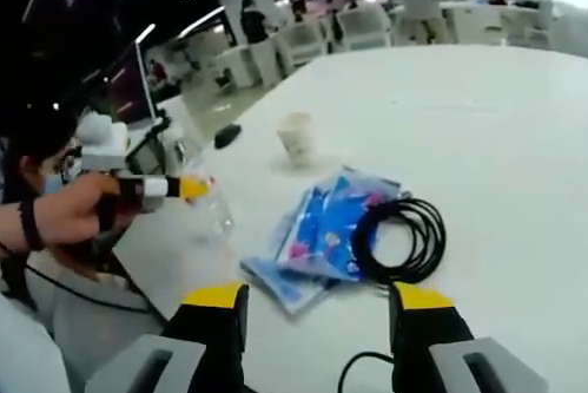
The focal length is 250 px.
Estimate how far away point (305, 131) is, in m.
0.417
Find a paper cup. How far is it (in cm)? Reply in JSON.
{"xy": [294, 131], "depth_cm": 40.9}
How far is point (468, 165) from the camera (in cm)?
33.1
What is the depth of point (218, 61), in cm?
377.3
